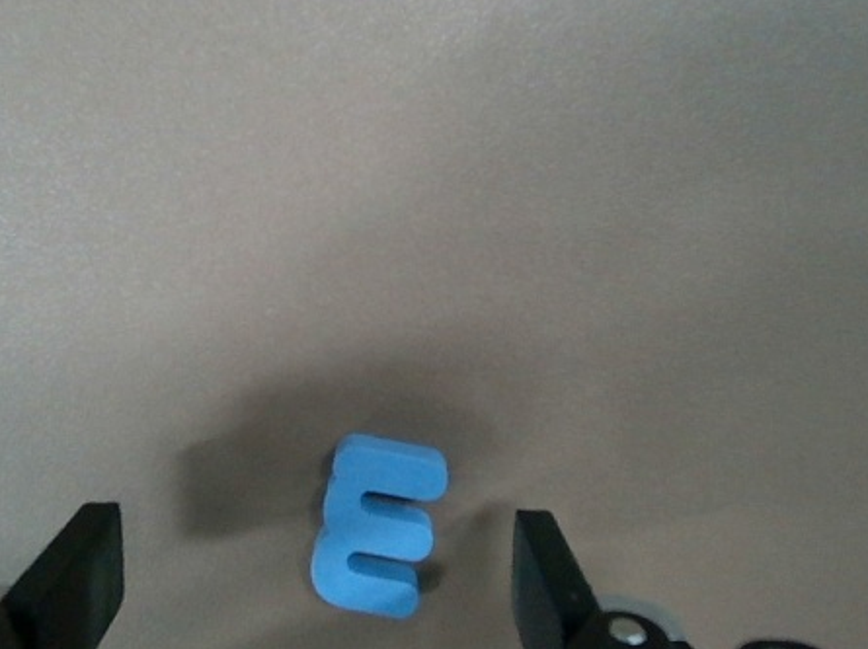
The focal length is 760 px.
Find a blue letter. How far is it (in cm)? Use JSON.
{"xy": [377, 523], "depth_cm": 15.5}
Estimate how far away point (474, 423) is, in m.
0.161
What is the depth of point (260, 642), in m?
0.168
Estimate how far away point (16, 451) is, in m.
0.162
